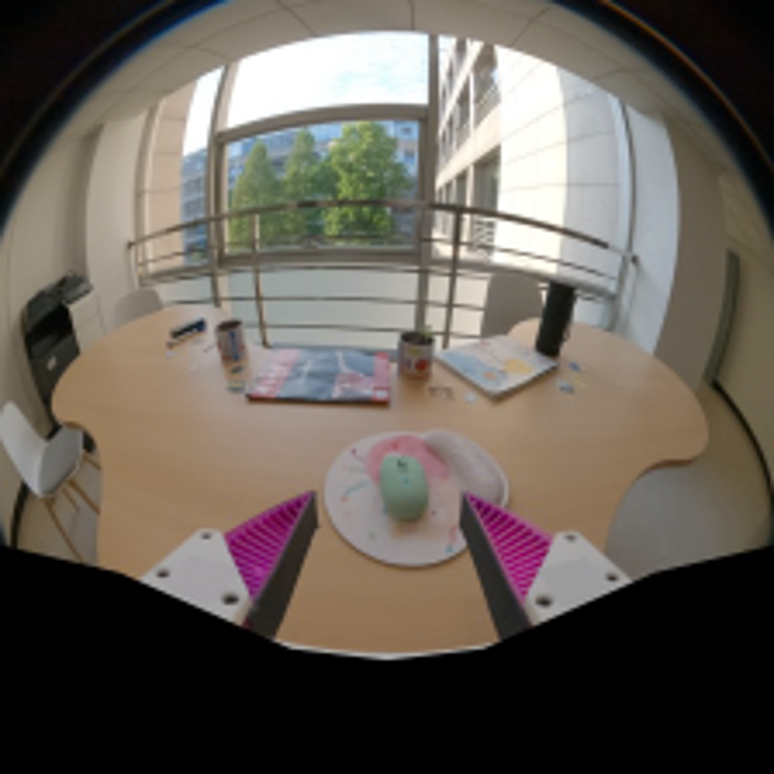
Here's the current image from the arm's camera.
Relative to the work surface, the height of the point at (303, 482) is 0 cm.
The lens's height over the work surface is 33 cm.
